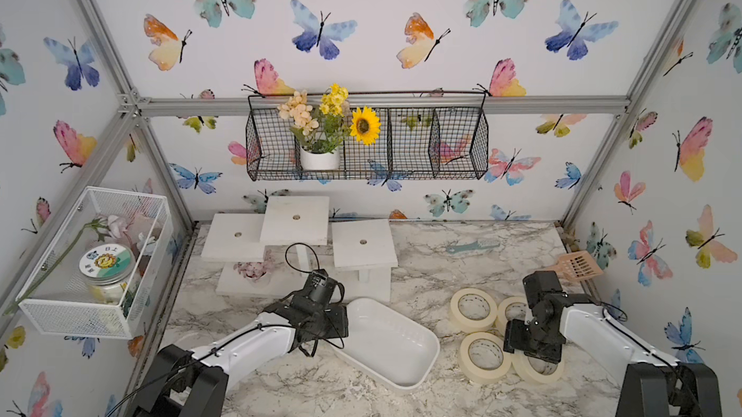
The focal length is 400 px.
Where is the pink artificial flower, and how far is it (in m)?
(252, 269), 0.988 m
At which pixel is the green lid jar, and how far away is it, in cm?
(105, 269), 65.4 cm
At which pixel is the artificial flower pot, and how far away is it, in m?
(322, 123), 0.880 m
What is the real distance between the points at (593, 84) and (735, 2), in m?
0.257
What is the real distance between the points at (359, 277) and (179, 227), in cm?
59.3
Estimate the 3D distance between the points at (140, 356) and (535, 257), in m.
1.105
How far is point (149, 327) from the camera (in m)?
1.056
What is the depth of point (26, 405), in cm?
68.0
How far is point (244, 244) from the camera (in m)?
0.976
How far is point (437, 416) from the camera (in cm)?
86.5
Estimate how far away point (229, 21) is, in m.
0.830
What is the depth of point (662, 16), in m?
0.819
